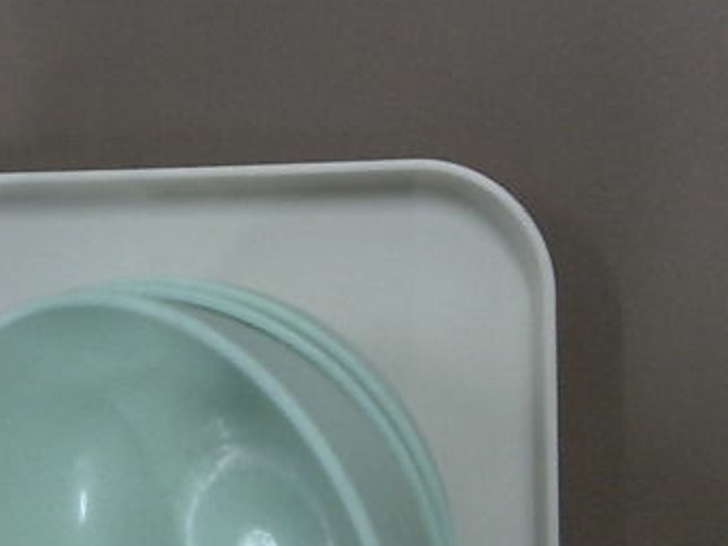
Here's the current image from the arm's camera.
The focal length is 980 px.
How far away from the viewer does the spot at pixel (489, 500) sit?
About 266 millimetres
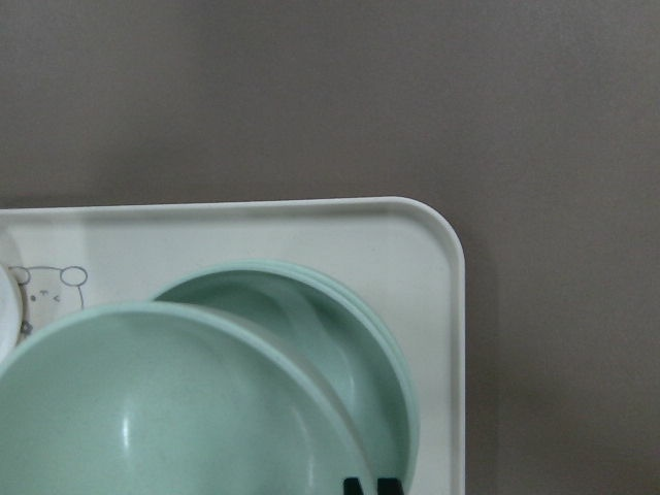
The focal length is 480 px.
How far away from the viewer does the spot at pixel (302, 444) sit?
About 195 millimetres
